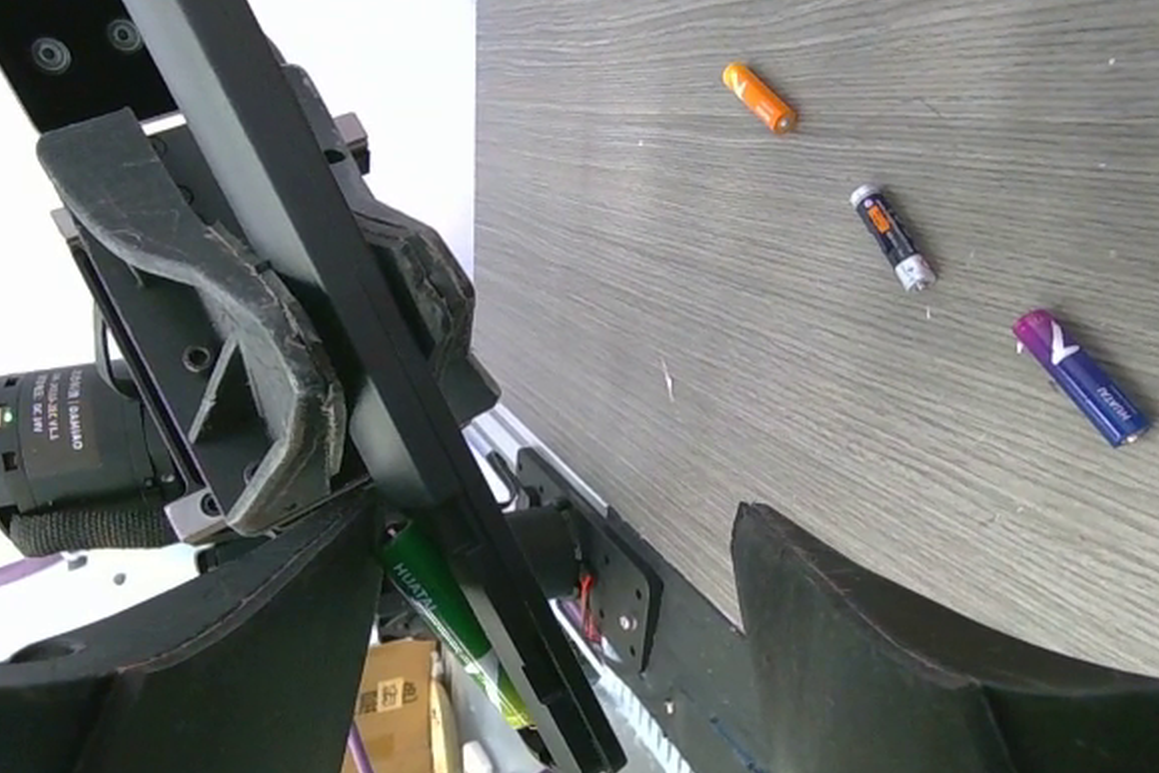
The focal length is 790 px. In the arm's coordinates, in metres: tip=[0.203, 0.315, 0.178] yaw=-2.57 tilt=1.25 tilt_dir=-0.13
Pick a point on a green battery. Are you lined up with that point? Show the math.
Green battery: at (416, 566)
Going straight down, the gripper lands at: (1097, 435)
Gap right in the image ~ 0.006 m (as if seen from straight overhead; perspective puts the point's pixel left of the landing spot)
Gap up in the image ~ -0.004 m
Image right, in the arm's axes = (cos(yaw), sin(yaw)) = (cos(-2.57), sin(-2.57)) = (-0.841, -0.541)
Image up, in the arm's axes = (-sin(yaw), cos(yaw)) = (0.541, -0.841)
Move = gap right * image right + gap up * image up = 0.006 * (-0.841, -0.541) + (-0.004) * (0.541, -0.841) = (-0.007, 0.000) m
New position = tip + move = (0.203, 0.315) + (-0.007, 0.000) = (0.196, 0.315) m
Distance to move = sqrt((-0.007)**2 + 0.000**2) = 0.007 m
Lined up (within 0.02 m)? 0.007 < 0.02, so yes
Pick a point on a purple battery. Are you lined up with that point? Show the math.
Purple battery: at (1110, 408)
Going straight down, the gripper lands at: (1097, 435)
Gap right in the image ~ 0.006 m
Gap up in the image ~ 0.009 m
Image right, in the arm's axes = (cos(yaw), sin(yaw)) = (cos(-2.57), sin(-2.57)) = (-0.841, -0.541)
Image up, in the arm's axes = (-sin(yaw), cos(yaw)) = (0.541, -0.841)
Move = gap right * image right + gap up * image up = 0.006 * (-0.841, -0.541) + 0.009 * (0.541, -0.841) = (0.000, -0.011) m
New position = tip + move = (0.203, 0.315) + (0.000, -0.011) = (0.203, 0.304) m
Distance to move = sqrt(0.000**2 + (-0.011)**2) = 0.011 m
Lined up (within 0.02 m)? 0.011 < 0.02, so yes
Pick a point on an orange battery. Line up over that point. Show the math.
Orange battery: at (766, 106)
Going straight down, the gripper lands at: (1097, 435)
Gap right in the image ~ -0.136 m
Gap up in the image ~ 0.103 m
Image right, in the arm's axes = (cos(yaw), sin(yaw)) = (cos(-2.57), sin(-2.57)) = (-0.841, -0.541)
Image up, in the arm's axes = (-sin(yaw), cos(yaw)) = (0.541, -0.841)
Move = gap right * image right + gap up * image up = -0.136 * (-0.841, -0.541) + 0.103 * (0.541, -0.841) = (0.170, -0.013) m
New position = tip + move = (0.203, 0.315) + (0.170, -0.013) = (0.373, 0.302) m
Distance to move = sqrt(0.170**2 + (-0.013)**2) = 0.170 m
Already lined up (within 0.02 m)? 0.170 >= 0.02, so no
